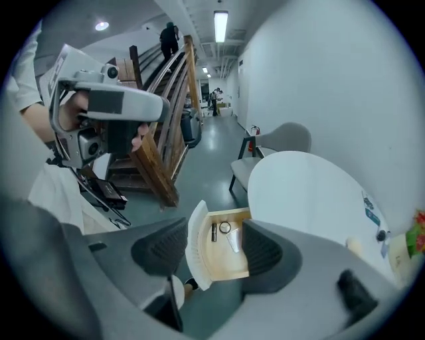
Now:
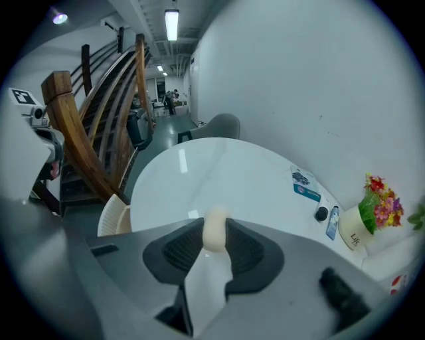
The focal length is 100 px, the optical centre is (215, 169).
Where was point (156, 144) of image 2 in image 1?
[203, 143]
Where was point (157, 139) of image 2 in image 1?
[203, 138]
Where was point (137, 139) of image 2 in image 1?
[188, 137]
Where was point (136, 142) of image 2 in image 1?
[187, 140]
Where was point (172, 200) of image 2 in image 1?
[296, 218]
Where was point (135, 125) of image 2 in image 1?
[188, 123]
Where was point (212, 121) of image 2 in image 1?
[278, 129]
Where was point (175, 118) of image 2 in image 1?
[220, 119]
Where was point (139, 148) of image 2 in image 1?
[189, 146]
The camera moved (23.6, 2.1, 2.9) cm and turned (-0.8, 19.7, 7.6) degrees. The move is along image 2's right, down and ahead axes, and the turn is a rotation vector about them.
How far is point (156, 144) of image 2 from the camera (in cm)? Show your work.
Match in image 1: (203, 143)
Lens distortion: too large to triangulate
Depth by eye ~ 189.4 cm
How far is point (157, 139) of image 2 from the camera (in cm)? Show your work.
Match in image 1: (203, 138)
Lens distortion: too large to triangulate
Depth by eye ~ 206.9 cm
